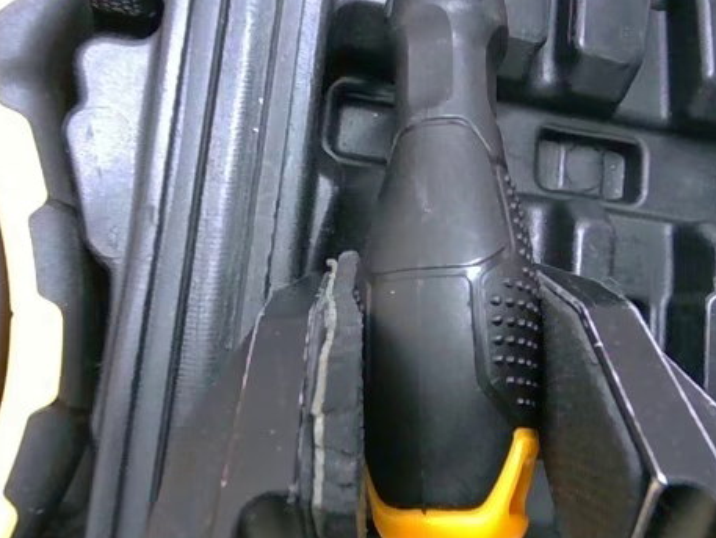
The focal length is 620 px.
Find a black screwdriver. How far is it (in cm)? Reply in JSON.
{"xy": [442, 212], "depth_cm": 8.6}
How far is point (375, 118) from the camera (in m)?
0.13
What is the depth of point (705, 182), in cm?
13.9
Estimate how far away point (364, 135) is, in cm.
12.8
